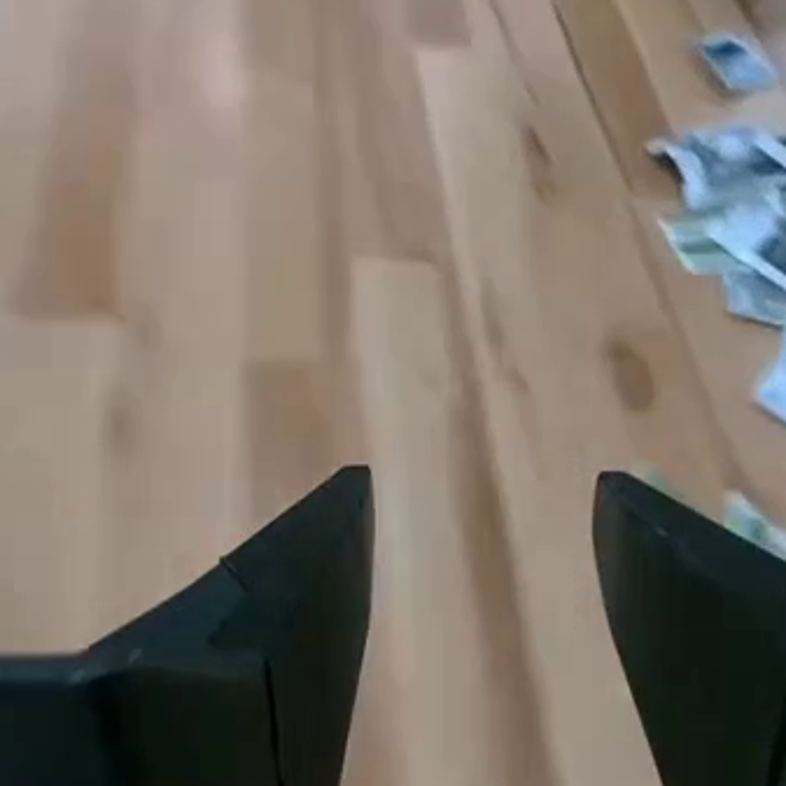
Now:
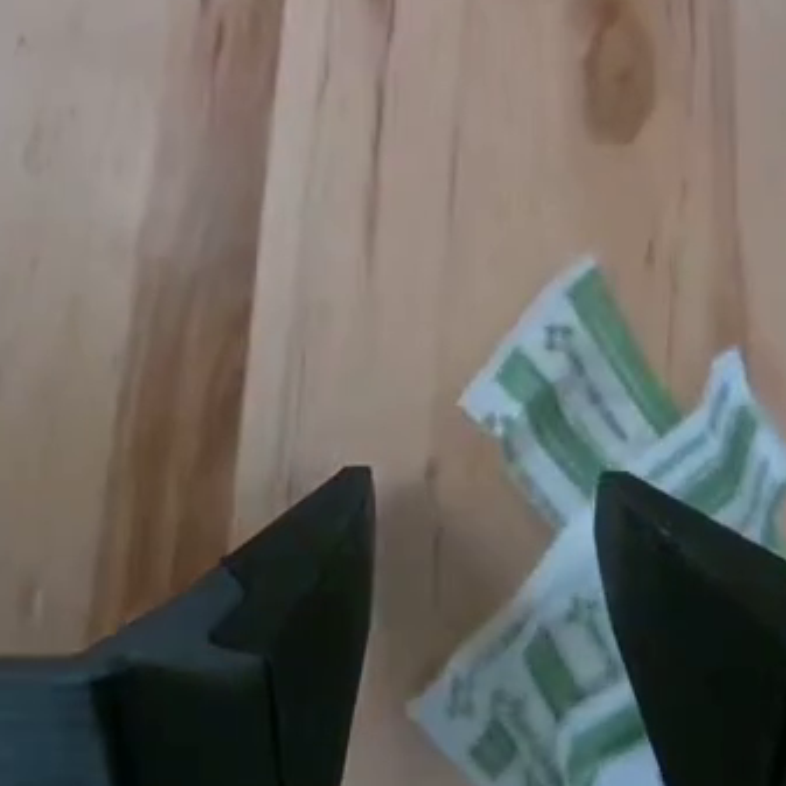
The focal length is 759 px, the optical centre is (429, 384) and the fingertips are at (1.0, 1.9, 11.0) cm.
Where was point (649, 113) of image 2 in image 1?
[655, 393]
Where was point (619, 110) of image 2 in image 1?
[640, 399]
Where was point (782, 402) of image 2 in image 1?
[777, 510]
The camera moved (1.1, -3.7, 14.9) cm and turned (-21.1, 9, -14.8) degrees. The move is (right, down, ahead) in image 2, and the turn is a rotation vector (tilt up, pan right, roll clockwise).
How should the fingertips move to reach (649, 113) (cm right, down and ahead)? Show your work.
Match in image 1: (655, 393)
Lens distortion: small
Corrected for the turn = (655, 393) rotated by (21.1, -9, 14.8) degrees = (565, 154)
Parallax in x = 565 − 649 = -84 px
Pixels from centre = 565 − 429 = 136 px
Depth = (focal length × move right − pixels from centre × move ahead) ÷ parallax = (759 × 1.1 − 136 × 14.9) ÷ (-84) = (834.9 − 2026.4) ÷ (-84) = -1191.5 ÷ (-84) = 14.2 cm
Right of the camera = (x − centre x) × depth ÷ focal length = (649 − 429) × 14.2 ÷ 759 = 4.1 cm
Down from the camera = (y − centre y) × depth ÷ focal length = (113 − 384) × 14.2 ÷ 759 = -5.1 cm
Offset = (right, down, depth) − fingertips = (4.1, -5.1, 14.2) − (1.0, 1.9, 11.0) = (3.1, -7.0, 3.2) cm
Would closing now pinch that exact spot? no
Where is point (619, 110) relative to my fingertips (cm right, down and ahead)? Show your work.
Match in image 1: (640, 399)
Lens distortion: small
Corrected for the turn = (640, 399) rotated by (21.1, -9, 14.8) degrees = (549, 156)
Parallax in x = 549 − 619 = -70 px
Pixels from centre = 549 − 429 = 120 px
Depth = (focal length × move right − pixels from centre × move ahead) ÷ parallax = (759 × 1.1 − 120 × 14.9) ÷ (-70) = (834.9 − 1788) ÷ (-70) = -953.1 ÷ (-70) = 13.6 cm
Right of the camera = (x − centre x) × depth ÷ focal length = (619 − 429) × 13.6 ÷ 759 = 3.4 cm
Down from the camera = (y − centre y) × depth ÷ focal length = (110 − 384) × 13.6 ÷ 759 = -4.9 cm
Offset = (right, down, depth) − fingertips = (3.4, -4.9, 13.6) − (1.0, 1.9, 11.0) = (2.4, -6.8, 2.6) cm
Would closing now pinch that exact spot? no
